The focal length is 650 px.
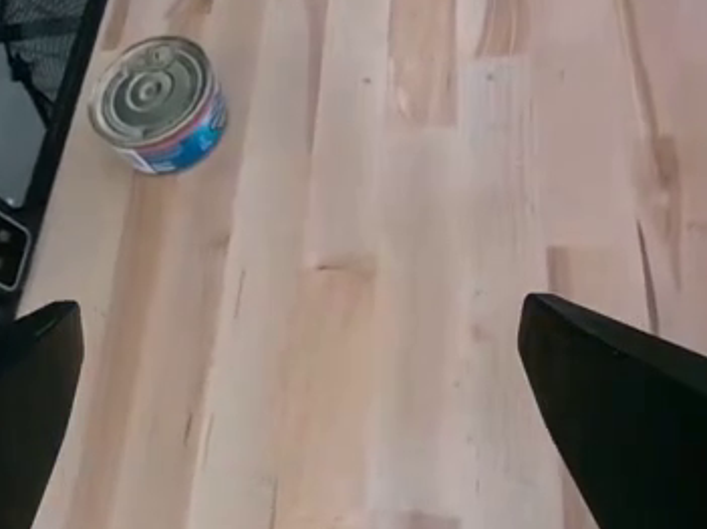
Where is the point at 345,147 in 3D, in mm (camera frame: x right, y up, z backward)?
(-6, 72, -405)

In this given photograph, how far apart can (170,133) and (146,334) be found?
12.2 cm

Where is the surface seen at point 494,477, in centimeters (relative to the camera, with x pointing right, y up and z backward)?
(6.3, -9.8, -32.1)

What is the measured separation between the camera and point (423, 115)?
1.327 ft

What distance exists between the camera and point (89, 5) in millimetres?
506

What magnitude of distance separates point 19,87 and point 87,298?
5.032 feet

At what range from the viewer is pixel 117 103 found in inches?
15.73

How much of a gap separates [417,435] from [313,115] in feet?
0.676

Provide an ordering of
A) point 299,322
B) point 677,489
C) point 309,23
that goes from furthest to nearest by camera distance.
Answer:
point 309,23 → point 299,322 → point 677,489

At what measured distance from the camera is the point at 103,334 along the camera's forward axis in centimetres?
38.3

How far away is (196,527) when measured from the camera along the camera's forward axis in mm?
332

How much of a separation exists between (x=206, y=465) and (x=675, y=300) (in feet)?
0.806

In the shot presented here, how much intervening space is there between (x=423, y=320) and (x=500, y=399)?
0.053m

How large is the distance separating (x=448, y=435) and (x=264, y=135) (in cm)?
21.3

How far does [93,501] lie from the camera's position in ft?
1.131

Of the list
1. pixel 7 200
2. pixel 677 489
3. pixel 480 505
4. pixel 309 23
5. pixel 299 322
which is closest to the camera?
pixel 677 489

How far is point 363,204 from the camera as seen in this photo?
0.388 metres

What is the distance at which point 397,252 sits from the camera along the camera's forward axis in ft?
1.223

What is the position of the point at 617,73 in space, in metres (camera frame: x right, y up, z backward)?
(0.149, 0.110, -0.393)

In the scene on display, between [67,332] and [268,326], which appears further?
[268,326]

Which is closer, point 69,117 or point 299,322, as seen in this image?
point 299,322

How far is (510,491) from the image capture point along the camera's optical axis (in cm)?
31.8

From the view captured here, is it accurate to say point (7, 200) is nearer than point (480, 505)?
No
